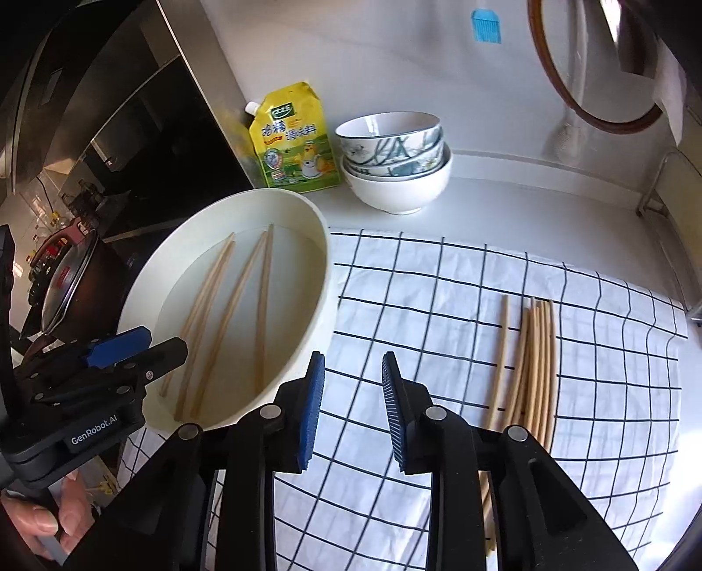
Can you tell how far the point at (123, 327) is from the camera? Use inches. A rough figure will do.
The depth is 10 in.
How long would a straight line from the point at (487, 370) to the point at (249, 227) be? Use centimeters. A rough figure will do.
roughly 34 cm
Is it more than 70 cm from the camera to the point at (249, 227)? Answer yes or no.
no
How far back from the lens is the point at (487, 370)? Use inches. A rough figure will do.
Somewhere near 8 in.
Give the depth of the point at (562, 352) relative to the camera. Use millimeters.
It's about 201 mm away.
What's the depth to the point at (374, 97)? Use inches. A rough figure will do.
It's roughly 11 in from the lens.
